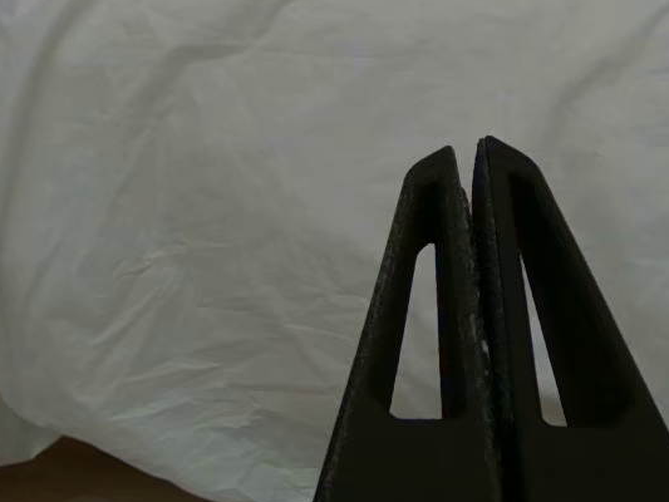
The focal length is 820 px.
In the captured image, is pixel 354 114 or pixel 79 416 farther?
pixel 79 416

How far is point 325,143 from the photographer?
20.27 inches

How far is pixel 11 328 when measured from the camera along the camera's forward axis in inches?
23.95

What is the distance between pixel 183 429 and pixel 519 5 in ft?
1.291

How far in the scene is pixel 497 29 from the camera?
0.492 meters

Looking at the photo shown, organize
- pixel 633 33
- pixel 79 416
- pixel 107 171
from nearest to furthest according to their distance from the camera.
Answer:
pixel 633 33 < pixel 107 171 < pixel 79 416

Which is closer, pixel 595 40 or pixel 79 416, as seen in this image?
pixel 595 40

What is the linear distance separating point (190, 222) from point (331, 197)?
108mm

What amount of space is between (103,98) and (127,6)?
0.204 feet

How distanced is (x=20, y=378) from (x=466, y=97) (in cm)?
39.5

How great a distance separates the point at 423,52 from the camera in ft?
1.640

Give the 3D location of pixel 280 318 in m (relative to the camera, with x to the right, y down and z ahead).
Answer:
(-0.035, 0.044, 0.559)

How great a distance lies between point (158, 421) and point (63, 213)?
0.567 feet

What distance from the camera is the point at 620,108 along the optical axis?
47.5 centimetres

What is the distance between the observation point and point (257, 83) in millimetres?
524

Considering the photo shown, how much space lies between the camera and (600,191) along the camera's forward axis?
481mm

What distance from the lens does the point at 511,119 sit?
19.17 inches

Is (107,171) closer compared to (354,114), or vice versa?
(354,114)

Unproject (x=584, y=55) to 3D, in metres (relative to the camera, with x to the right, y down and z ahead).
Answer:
(0.152, -0.119, 0.480)

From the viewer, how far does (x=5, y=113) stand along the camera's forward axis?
0.550 meters

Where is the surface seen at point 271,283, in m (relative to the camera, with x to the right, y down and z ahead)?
(-0.040, 0.020, 0.550)

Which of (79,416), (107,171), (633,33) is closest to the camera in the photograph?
(633,33)

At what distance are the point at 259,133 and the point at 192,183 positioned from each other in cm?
6.0
